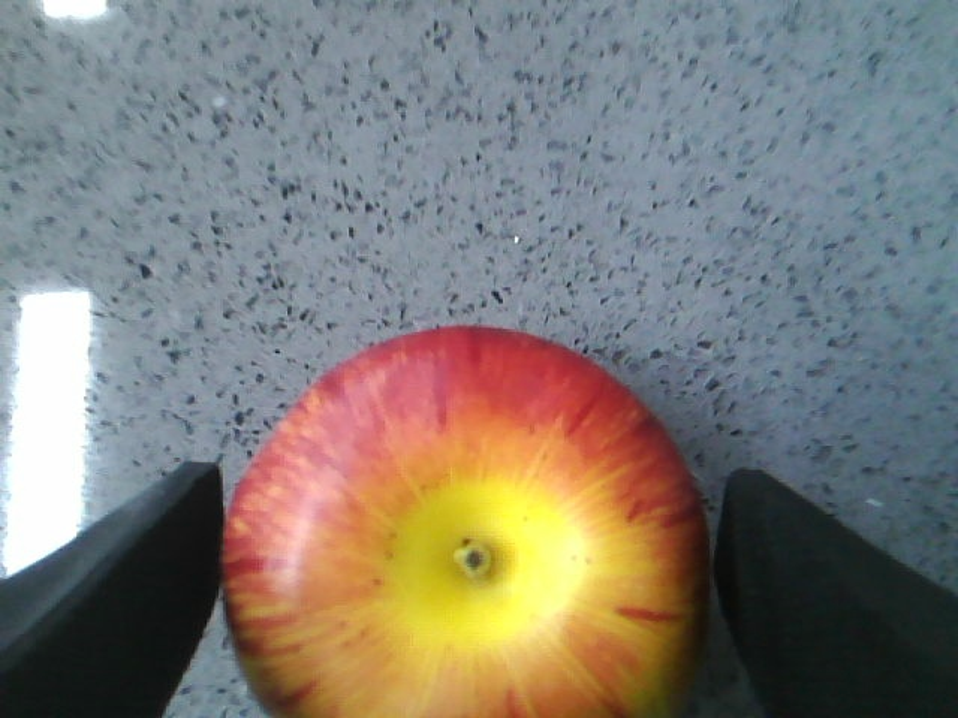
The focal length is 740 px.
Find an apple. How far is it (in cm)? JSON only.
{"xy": [467, 510], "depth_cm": 9.6}
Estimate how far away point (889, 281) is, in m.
0.167
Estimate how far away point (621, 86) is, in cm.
17.7
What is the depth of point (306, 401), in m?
0.107
